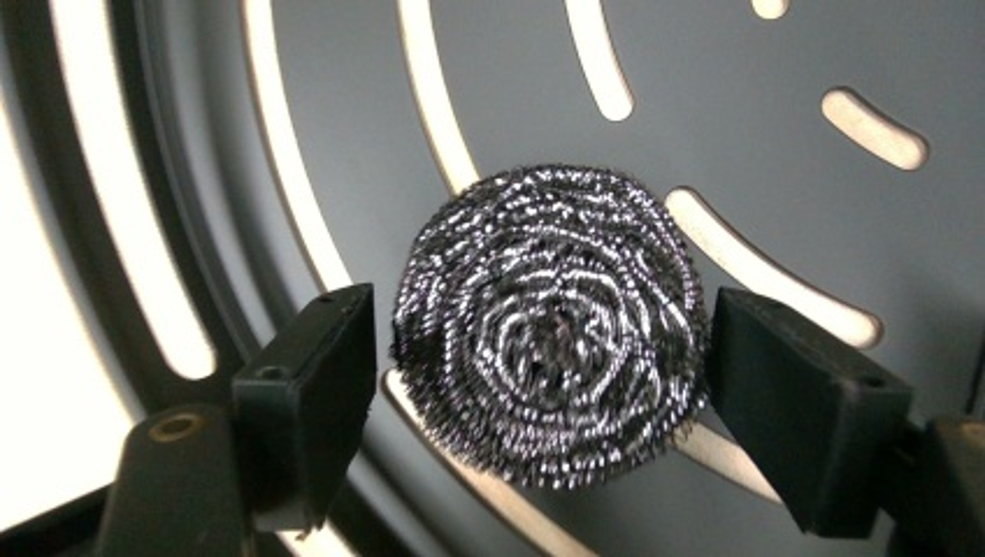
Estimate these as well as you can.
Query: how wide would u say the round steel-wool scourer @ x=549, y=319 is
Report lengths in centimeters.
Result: Looks like 4.8 cm.
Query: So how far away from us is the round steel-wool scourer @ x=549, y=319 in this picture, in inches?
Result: 2.8 in.
